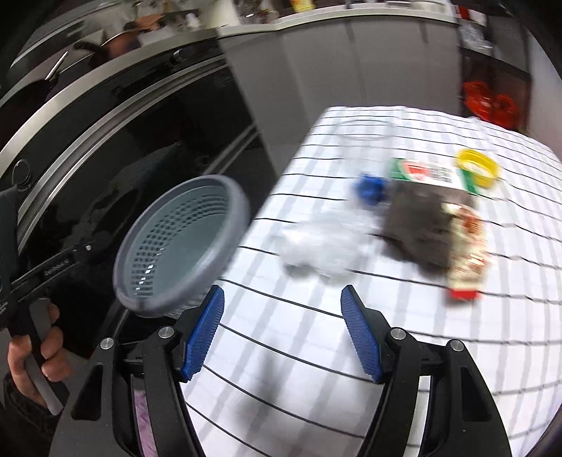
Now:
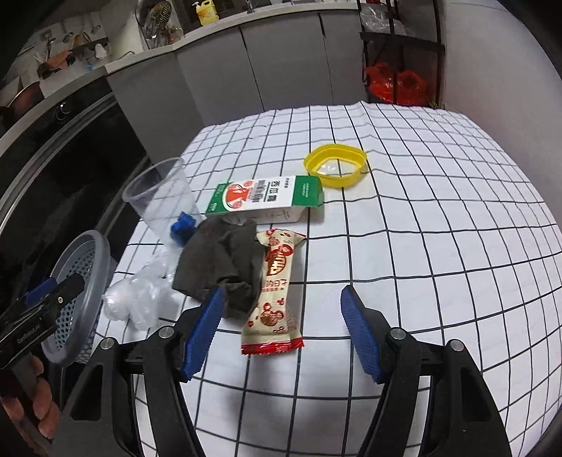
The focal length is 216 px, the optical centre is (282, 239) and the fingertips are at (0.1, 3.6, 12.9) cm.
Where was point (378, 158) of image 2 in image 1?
[502, 171]
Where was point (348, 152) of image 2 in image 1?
[482, 160]
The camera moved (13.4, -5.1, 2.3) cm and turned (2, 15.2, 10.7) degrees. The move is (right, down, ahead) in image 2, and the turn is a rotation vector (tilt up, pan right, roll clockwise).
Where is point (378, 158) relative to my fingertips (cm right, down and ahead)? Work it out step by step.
Match in image 1: (502, 171)
Lens distortion: too large to triangulate
Depth by eye: about 25.8 cm
Right of the camera: about 13.1 cm
Down from the camera: about -11.1 cm
From the fingertips = (right, down, depth) - fingertips = (13.1, -11.1, 25.8) - (0.1, 3.6, 12.9) = (13.0, -14.7, 12.9) cm
Would the fingertips close on that exact spot? no
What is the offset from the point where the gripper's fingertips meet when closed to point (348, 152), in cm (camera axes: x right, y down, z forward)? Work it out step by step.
Match in image 1: (482, 160)
Lens distortion: too large to triangulate
Depth by eye: about 26.0 cm
Right of the camera: about 8.8 cm
Down from the camera: about -11.6 cm
From the fingertips = (right, down, depth) - fingertips = (8.8, -11.6, 26.0) - (0.1, 3.6, 12.9) = (8.7, -15.2, 13.1) cm
Would the fingertips close on that exact spot? no
